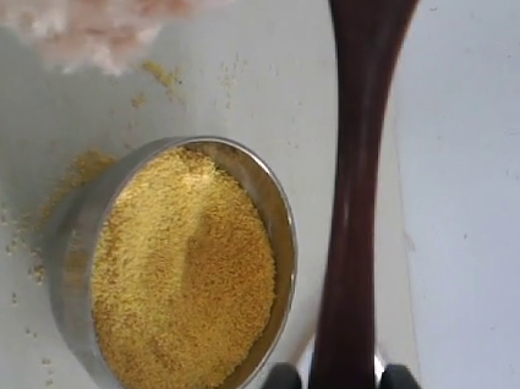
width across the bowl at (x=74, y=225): 14.0 cm.
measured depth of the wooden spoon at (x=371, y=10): 11.2 cm.
